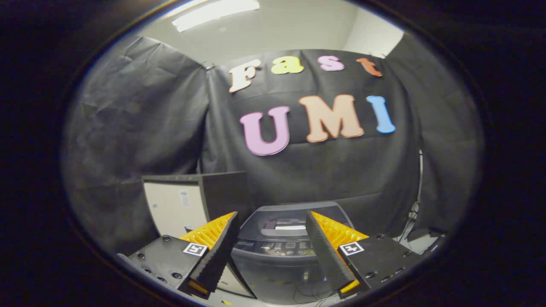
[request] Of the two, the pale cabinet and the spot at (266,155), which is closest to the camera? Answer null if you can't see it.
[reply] The pale cabinet
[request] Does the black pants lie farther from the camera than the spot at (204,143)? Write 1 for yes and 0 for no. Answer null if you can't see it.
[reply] null
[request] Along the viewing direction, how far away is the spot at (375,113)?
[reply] Approximately 26.2 in
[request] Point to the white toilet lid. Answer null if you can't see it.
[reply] null
